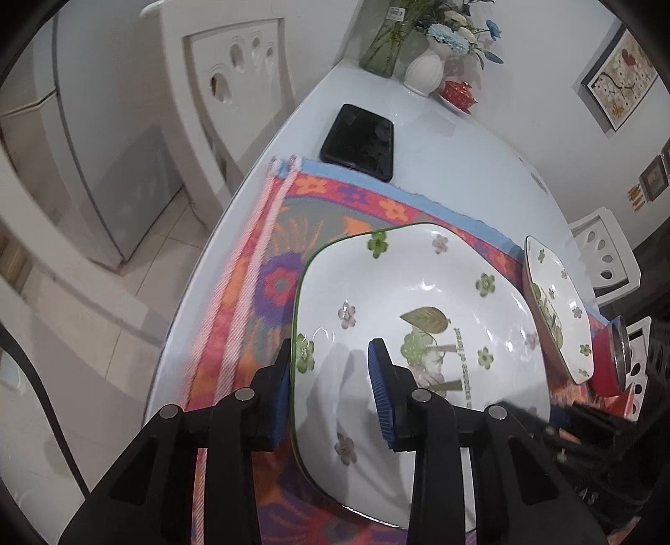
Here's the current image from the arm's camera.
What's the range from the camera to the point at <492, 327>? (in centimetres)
About 16.9 centimetres.
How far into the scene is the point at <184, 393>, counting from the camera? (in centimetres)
About 10.5 centimetres.
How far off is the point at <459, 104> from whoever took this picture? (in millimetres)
About 518 millimetres.
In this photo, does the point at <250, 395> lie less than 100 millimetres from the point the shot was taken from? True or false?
True.
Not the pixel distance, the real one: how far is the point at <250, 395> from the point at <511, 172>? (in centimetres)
About 67.5 centimetres.
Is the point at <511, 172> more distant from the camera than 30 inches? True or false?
False.
